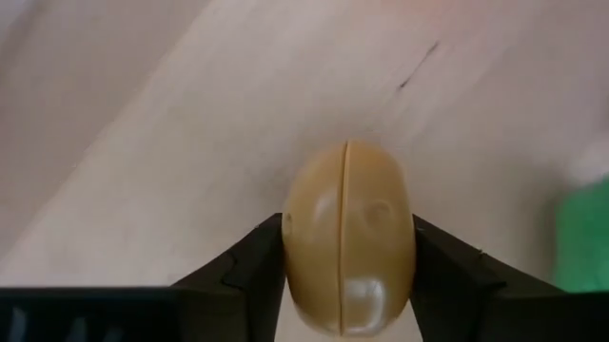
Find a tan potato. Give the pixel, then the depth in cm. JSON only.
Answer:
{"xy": [348, 237], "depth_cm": 7.1}

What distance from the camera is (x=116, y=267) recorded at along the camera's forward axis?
10.4 centimetres

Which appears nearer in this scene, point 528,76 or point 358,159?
point 358,159

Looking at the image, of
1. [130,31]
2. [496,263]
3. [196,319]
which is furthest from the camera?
[130,31]

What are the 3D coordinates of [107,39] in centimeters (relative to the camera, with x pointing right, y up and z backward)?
(-6.5, 4.4, -9.9)

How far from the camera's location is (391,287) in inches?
2.89

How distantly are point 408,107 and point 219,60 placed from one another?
6.5cm

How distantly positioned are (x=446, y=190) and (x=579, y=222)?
40mm

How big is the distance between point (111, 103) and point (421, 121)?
0.10m

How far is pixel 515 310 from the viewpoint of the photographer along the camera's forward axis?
0.164ft

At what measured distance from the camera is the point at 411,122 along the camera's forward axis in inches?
4.12

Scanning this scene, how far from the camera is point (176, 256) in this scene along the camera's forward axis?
0.10 meters

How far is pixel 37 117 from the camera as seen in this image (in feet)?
0.33

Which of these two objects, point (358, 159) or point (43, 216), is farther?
point (43, 216)

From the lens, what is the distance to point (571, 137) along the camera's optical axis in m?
0.10

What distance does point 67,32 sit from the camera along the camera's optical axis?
9.9 centimetres

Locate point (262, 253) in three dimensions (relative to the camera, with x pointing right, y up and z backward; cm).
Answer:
(-1.1, -1.9, -7.5)

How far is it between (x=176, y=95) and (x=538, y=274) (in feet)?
0.46
